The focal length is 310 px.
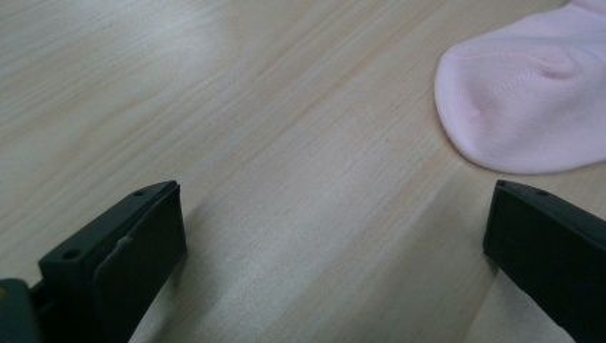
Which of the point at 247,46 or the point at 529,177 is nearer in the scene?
the point at 529,177

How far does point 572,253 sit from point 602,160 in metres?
0.08

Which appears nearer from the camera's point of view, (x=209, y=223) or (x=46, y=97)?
(x=209, y=223)

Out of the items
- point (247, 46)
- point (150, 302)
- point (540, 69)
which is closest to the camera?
point (150, 302)

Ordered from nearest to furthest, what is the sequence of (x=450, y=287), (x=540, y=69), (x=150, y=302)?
(x=150, y=302)
(x=450, y=287)
(x=540, y=69)

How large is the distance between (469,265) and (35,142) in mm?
158

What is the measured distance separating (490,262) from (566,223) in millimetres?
39

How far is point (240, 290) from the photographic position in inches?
3.65

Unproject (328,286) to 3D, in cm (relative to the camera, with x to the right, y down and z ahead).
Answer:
(0.7, 3.5, 9.3)

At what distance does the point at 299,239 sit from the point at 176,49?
0.10 m

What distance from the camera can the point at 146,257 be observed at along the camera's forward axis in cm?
6.9

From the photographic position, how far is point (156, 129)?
0.12 m

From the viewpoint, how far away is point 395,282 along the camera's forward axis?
0.09m

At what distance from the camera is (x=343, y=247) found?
0.10 meters

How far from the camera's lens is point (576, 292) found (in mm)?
61

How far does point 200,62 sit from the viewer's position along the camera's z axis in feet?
0.44

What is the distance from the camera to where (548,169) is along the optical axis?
11.0 centimetres

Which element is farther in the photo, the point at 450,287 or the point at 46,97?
the point at 46,97

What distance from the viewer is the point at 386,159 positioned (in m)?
0.11

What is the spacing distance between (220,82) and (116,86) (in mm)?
43

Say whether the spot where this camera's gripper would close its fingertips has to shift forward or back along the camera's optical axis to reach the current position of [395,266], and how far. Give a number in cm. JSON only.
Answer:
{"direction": "back", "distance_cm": 1.8}

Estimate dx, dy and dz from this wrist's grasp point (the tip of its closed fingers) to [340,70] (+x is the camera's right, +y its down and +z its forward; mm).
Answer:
(6, -50, 18)

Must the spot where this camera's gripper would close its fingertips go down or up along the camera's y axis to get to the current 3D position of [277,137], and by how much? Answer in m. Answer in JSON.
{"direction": "up", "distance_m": 0.020}

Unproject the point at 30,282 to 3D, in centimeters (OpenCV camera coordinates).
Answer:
(-8.2, 3.3, 9.3)

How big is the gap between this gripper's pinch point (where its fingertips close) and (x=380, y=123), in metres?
0.03

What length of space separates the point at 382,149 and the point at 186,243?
7.5 centimetres

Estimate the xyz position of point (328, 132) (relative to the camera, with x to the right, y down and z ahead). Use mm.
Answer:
(9, -15, 117)
